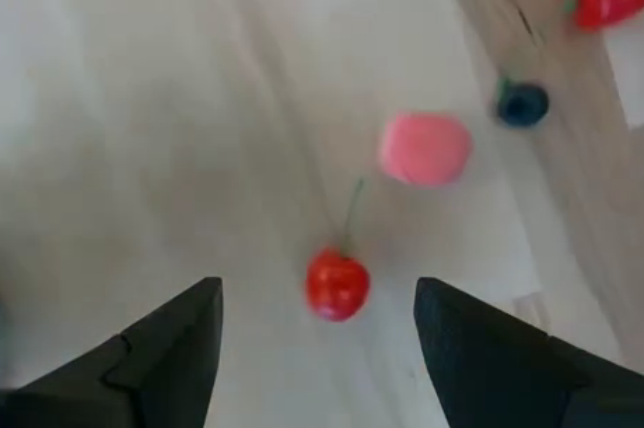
Suppose the camera were aimed squarely at the dark blue berry at (521, 102). Which way, right or left, should it pan to center the stem at (352, 213)?
Left.

From the camera's viewpoint, should the stem at (352, 213) be moved left or right to close the sideways gap to the dark blue berry at (521, 102)?
Right.

If this image loads line by line from the top down, which of the dark blue berry at (521, 102) or the stem at (352, 213) appears on screen first?
The dark blue berry.

